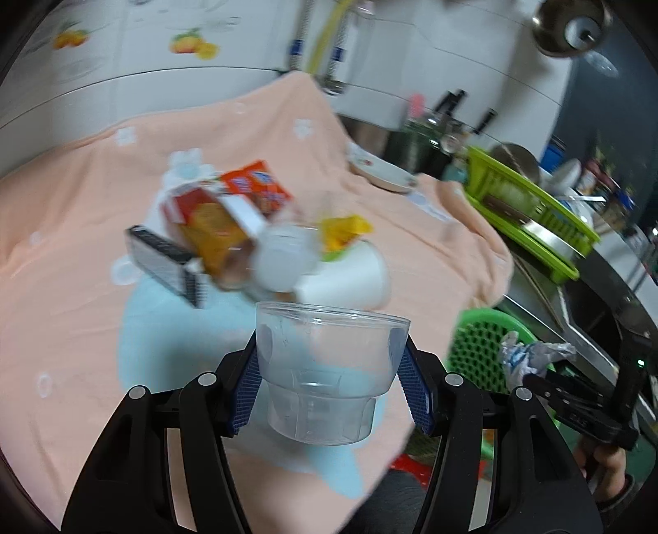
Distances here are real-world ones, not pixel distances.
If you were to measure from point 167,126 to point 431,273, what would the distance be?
483mm

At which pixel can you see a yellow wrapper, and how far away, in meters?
(341, 230), 0.308 meters

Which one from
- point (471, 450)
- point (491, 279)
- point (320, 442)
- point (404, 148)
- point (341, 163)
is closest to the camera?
point (471, 450)

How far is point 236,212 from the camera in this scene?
8.80 inches

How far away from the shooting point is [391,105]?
60.3 centimetres

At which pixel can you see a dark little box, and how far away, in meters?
(165, 263), 0.211 meters

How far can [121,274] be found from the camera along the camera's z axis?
22.1 centimetres

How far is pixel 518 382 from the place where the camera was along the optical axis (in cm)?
19.4

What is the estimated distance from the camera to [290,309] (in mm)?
76

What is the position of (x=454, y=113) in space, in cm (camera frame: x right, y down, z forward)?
(42.1, -51.8, 67.5)

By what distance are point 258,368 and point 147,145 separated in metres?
0.407

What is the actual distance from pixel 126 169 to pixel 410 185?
61.4 centimetres

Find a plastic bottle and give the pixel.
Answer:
(247, 251)

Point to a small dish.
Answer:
[383, 173]

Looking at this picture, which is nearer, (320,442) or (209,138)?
(320,442)

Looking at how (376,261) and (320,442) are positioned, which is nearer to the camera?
(320,442)

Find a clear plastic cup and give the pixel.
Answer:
(325, 370)

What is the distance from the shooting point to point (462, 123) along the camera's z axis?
2.179ft

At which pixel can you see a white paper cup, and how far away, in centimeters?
(350, 275), 22.2 centimeters

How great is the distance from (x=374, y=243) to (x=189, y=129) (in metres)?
0.375

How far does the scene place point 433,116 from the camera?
59.3 centimetres

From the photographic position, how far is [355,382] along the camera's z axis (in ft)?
0.251

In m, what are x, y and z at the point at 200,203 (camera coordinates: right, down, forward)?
(-0.141, -0.067, 0.242)
